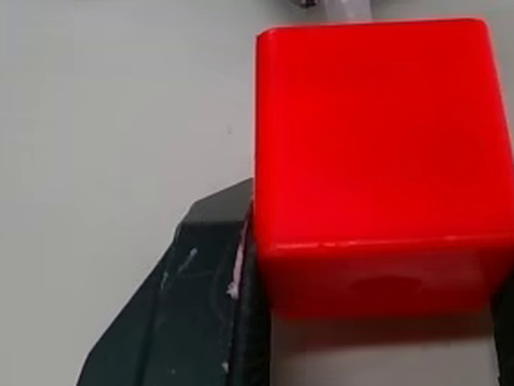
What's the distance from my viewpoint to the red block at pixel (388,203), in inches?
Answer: about 3.0 in
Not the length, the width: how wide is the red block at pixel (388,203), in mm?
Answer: about 28 mm
